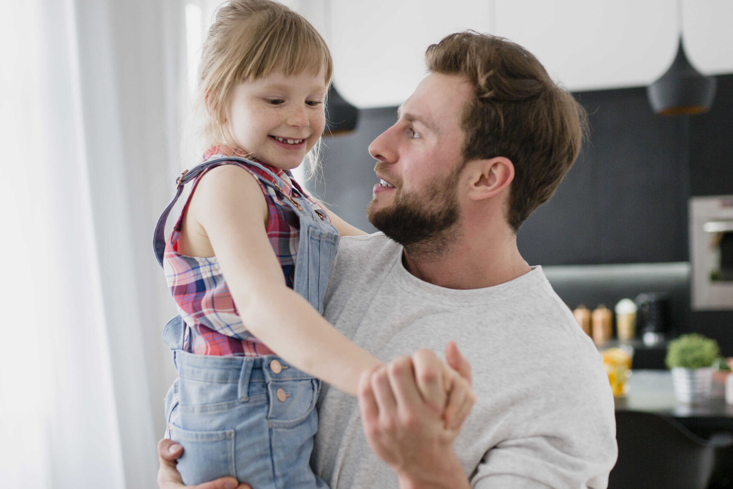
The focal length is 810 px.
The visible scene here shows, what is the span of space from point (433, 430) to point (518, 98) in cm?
61

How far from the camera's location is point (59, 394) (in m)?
3.06

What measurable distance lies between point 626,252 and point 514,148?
165 inches

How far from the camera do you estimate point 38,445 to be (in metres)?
2.94

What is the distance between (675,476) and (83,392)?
2208 millimetres

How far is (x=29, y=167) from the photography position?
2950mm

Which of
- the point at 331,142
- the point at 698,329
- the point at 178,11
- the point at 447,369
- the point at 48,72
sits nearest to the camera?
the point at 447,369

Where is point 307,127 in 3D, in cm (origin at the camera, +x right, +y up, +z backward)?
(-9, 17, -122)

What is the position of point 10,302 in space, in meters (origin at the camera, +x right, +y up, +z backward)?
(-1.26, -0.20, -2.84)

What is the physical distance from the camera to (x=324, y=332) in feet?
2.83

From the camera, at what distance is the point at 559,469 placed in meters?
0.97

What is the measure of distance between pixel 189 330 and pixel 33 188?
2.11 metres

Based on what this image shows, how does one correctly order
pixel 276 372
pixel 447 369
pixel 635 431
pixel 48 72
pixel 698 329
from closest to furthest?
1. pixel 447 369
2. pixel 276 372
3. pixel 635 431
4. pixel 48 72
5. pixel 698 329

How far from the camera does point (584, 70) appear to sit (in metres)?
5.69

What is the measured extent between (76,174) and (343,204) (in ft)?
8.87

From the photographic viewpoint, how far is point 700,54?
551 cm

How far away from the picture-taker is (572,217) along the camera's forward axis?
5.26 m

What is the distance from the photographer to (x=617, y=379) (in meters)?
3.12

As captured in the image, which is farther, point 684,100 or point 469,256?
point 684,100

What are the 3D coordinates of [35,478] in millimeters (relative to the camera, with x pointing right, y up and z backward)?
(-1225, -865, -2922)

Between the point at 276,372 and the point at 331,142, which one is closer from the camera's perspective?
the point at 276,372

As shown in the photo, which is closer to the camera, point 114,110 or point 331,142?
point 114,110

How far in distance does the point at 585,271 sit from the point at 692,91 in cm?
249
